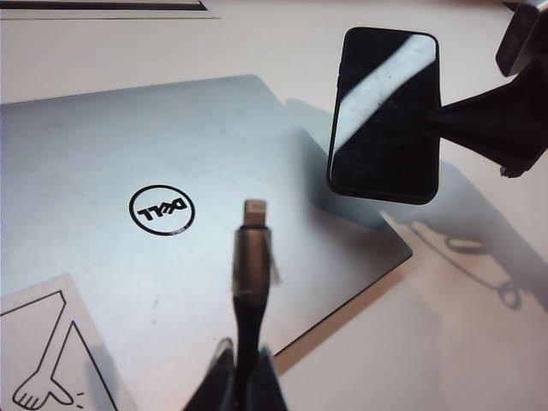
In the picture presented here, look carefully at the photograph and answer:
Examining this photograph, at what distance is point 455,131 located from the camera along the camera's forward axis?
298mm

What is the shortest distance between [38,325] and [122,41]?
0.947 ft

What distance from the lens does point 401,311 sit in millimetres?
295

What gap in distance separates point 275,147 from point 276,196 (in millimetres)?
55

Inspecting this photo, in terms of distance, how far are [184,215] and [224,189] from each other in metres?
0.039

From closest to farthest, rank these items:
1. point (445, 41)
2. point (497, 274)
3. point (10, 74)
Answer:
point (10, 74)
point (497, 274)
point (445, 41)

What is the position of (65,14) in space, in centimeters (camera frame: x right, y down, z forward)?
(-20.4, -18.1, 36.8)

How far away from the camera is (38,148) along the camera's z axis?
0.244m

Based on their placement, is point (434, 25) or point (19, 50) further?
point (434, 25)

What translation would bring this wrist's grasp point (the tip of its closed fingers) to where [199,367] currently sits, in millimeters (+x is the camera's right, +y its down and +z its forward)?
(-32, 45, 105)

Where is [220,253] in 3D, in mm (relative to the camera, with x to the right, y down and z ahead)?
(-39, 29, 246)

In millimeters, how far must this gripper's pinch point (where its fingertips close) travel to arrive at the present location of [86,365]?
124

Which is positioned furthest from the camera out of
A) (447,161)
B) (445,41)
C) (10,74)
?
(445,41)

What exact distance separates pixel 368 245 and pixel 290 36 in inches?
12.99

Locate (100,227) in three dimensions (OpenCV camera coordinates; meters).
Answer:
(-0.105, 0.012, 0.227)

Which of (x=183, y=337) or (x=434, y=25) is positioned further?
(x=434, y=25)

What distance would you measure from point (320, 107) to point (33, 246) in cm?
31.2

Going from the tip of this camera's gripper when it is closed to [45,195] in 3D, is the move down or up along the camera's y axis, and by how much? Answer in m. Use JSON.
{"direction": "up", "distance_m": 0.044}

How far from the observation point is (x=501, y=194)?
1.483 feet

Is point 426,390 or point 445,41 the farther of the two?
point 445,41

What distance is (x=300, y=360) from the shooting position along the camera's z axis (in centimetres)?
24.2

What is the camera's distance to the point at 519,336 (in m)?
0.324

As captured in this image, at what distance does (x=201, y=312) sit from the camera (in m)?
0.218

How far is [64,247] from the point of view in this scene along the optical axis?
0.693ft

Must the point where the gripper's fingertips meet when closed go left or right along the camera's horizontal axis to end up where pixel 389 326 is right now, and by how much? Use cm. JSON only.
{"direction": "right", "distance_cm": 8.7}

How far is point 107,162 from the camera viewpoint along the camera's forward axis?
25.7 centimetres

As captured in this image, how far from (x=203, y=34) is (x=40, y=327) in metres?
0.353
